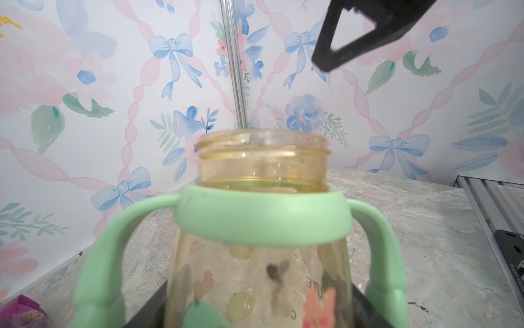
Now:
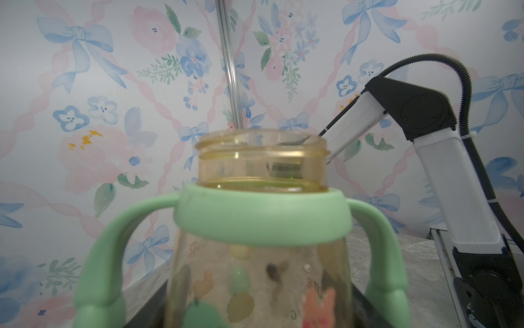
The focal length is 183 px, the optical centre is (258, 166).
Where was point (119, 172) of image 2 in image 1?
[65, 91]
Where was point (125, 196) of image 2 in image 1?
[81, 126]
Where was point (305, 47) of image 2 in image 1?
out of view
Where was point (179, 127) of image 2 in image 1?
[149, 35]
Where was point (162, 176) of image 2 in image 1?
[132, 105]
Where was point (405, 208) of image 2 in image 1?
[433, 153]
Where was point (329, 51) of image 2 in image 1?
out of view
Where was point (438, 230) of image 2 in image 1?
[467, 178]
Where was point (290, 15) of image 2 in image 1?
out of view
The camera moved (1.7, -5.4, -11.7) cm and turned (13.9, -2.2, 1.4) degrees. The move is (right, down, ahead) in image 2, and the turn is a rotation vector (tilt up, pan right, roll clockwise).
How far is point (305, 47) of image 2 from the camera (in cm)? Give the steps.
Match in image 1: out of view, so can't triangulate
Depth by eye: about 62.8 cm
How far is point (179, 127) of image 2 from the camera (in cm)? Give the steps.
Match in image 1: (149, 35)
Lens distortion: small, but non-square pixels can throw off triangulation
Depth by eye: about 67.1 cm
